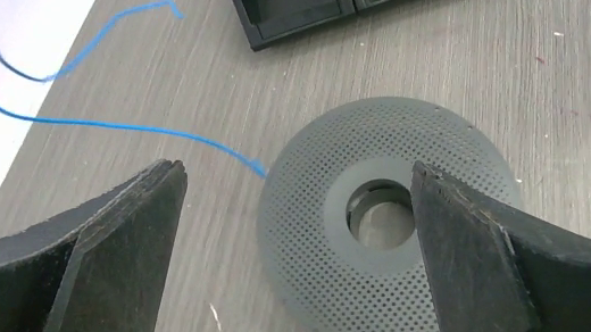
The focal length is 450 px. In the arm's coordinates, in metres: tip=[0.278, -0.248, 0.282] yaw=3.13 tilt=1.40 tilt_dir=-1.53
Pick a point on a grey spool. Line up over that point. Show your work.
Grey spool: at (359, 297)
Spot straight below the gripper: (386, 274)
Gap right in the image ≈ -0.020 m
Gap up in the image ≈ -0.014 m
Image right, in the arm's axes = (cos(yaw), sin(yaw)) = (cos(3.13), sin(3.13)) = (-1.000, 0.012)
Image up, in the arm's axes = (-sin(yaw), cos(yaw)) = (-0.012, -1.000)
Move = gap right * image right + gap up * image up = -0.020 * (-1.000, 0.012) + (-0.014) * (-0.012, -1.000) = (0.020, 0.014) m
Target = tip + move = (0.278, -0.248) + (0.020, 0.014) = (0.298, -0.234) m
Length of the move = sqrt(0.020^2 + 0.014^2) = 0.024 m
Lined up already (within 0.02 m)? 0.024 >= 0.02, so no
